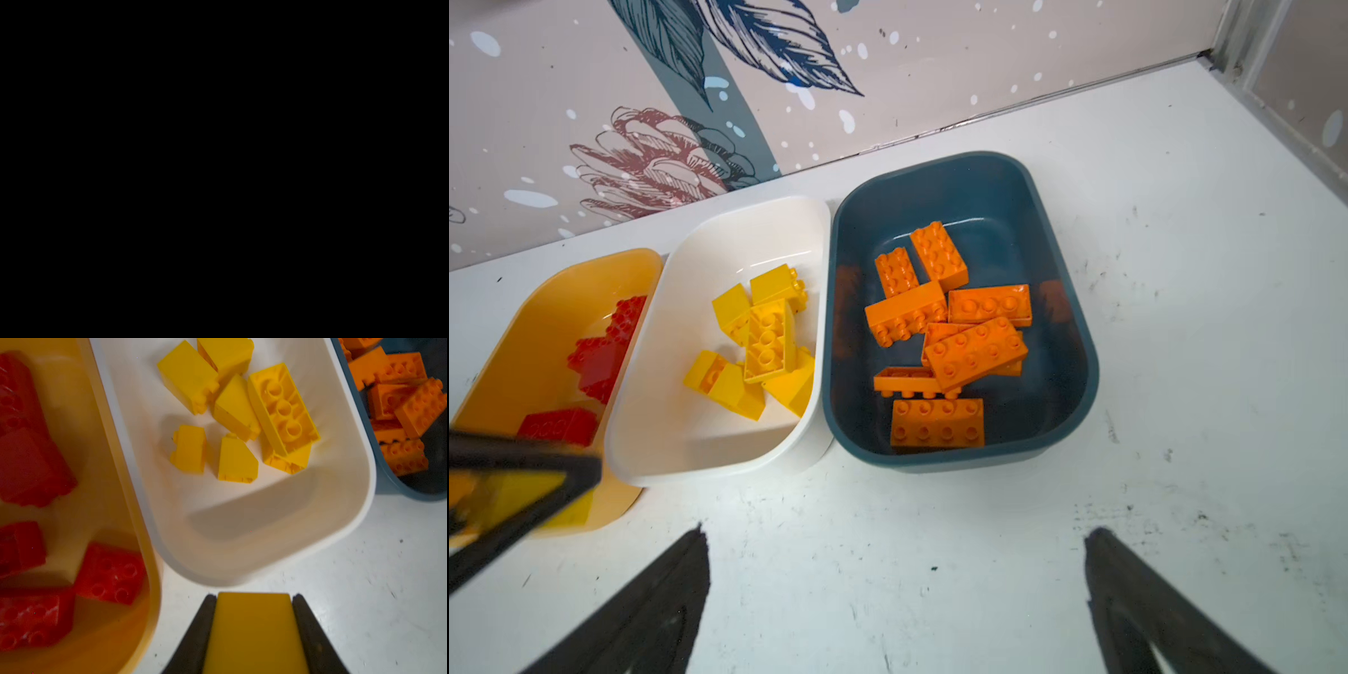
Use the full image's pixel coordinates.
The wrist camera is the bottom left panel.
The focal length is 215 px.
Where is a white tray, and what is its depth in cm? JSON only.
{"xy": [349, 466], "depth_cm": 17.5}
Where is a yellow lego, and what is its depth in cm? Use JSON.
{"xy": [255, 632], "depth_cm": 7.6}
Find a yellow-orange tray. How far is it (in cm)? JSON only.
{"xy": [129, 492], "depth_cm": 12.6}
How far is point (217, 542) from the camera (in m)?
0.191
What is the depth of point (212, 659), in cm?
6.6
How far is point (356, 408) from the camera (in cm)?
16.3
